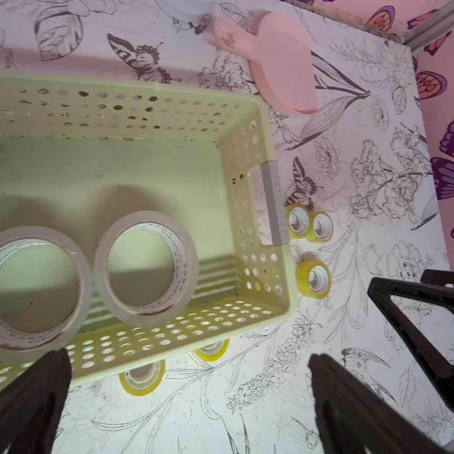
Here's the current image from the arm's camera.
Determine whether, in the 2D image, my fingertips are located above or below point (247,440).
Above.

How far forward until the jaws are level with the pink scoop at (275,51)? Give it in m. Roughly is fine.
Approximately 0.39 metres.

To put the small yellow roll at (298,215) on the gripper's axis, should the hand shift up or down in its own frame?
Down.

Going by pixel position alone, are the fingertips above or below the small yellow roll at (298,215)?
Below.

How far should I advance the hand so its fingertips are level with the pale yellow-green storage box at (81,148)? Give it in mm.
Approximately 213 millimetres.

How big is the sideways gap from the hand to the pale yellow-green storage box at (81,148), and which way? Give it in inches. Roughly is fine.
Left: 5 inches.

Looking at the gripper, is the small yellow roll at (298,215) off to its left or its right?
Right.

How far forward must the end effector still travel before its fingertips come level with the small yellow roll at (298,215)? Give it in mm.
Approximately 272 millimetres.

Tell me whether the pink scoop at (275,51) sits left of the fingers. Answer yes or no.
No.

